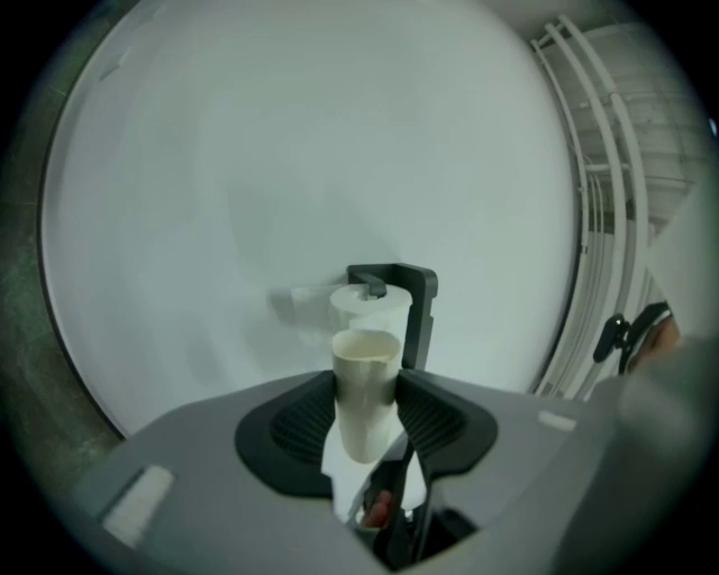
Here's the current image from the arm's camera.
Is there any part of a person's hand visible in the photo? Yes
Which object has the greater depth, the empty cream cardboard tube near column 365, row 389 or pixel column 326, row 252? Format: JSON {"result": "pixel column 326, row 252"}
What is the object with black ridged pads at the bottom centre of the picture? A gripper
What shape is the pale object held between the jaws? A hollow cylinder
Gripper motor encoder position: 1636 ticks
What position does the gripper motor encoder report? The gripper motor encoder reports 1636 ticks.
